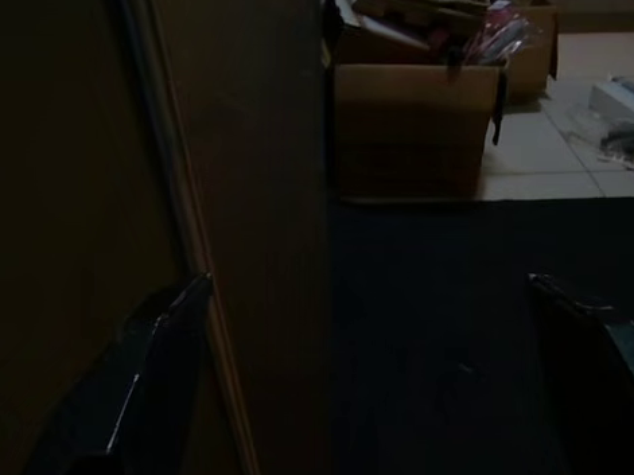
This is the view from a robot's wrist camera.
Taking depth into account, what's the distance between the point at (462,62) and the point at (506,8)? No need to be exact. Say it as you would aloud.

seven inches

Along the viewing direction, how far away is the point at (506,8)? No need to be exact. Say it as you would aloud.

forty-four inches

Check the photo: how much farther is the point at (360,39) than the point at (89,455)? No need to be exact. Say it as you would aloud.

thirty-nine inches

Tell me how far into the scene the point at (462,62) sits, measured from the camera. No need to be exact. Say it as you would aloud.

forty-two inches

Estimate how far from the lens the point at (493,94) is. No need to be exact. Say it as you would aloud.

forty-one inches

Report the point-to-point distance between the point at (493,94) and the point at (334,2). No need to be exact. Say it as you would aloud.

fourteen inches

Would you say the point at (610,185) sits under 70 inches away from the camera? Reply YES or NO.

YES

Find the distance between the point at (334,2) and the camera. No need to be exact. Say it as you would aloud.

forty-two inches

